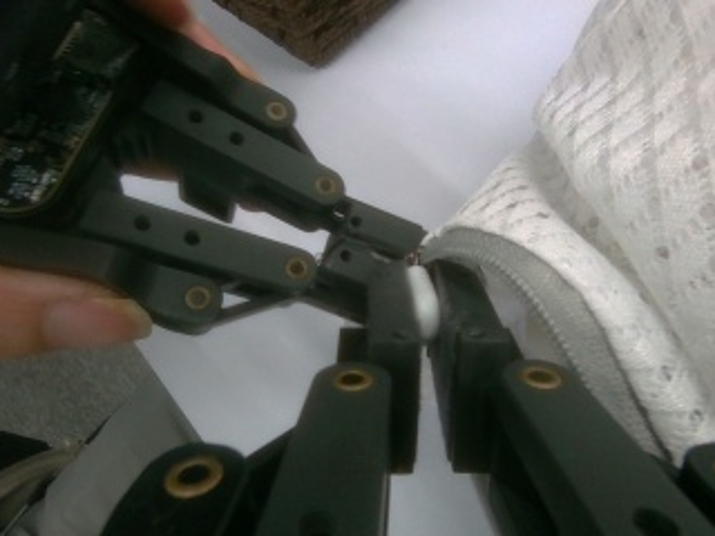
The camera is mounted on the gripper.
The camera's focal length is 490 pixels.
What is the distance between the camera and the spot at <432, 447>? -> 6.7 in
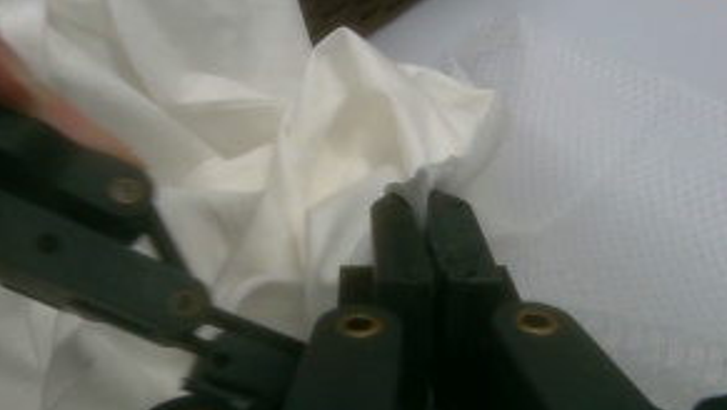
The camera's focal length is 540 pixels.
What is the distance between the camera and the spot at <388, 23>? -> 14.2 in
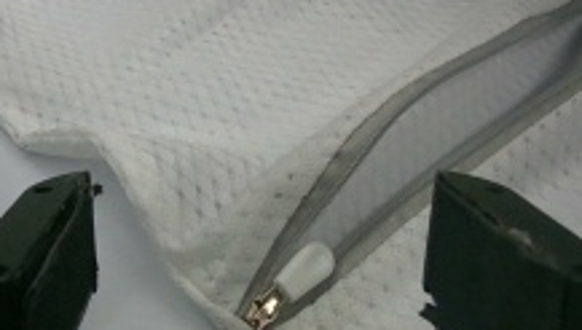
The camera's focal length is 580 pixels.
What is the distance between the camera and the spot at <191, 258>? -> 6.2 in
